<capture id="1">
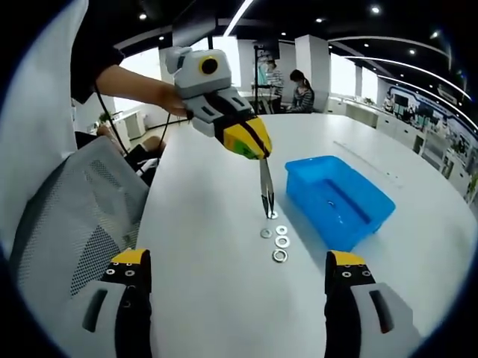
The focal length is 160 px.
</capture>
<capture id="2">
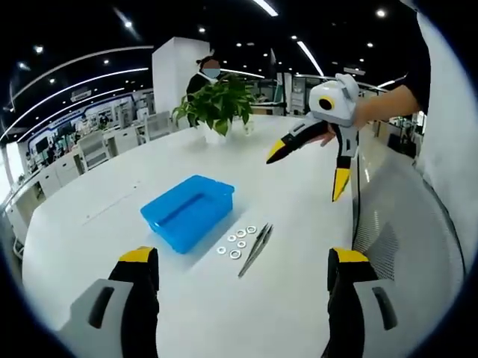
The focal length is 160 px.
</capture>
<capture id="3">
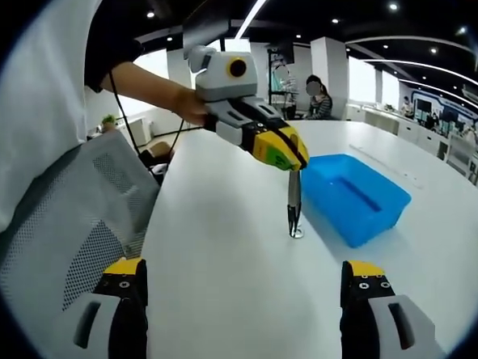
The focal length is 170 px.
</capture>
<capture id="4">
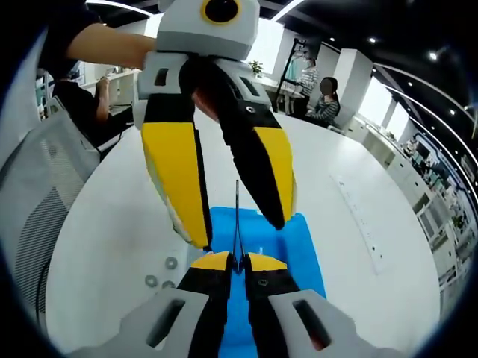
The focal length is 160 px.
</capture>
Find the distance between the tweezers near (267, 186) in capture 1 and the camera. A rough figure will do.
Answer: 18 cm.
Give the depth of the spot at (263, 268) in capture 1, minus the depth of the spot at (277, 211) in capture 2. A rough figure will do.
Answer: -16 cm.
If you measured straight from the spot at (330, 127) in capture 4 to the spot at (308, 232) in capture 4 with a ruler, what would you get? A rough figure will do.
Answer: 188 cm.
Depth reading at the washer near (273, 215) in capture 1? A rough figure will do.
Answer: 23 cm.
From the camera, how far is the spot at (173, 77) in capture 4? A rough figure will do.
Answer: 7 cm.
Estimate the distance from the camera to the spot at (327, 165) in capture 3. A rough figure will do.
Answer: 29 cm.
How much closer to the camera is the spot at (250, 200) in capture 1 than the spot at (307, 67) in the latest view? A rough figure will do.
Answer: 116 cm.
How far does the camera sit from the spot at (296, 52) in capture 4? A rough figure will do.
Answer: 132 cm.
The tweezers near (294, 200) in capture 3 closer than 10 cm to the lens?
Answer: No.
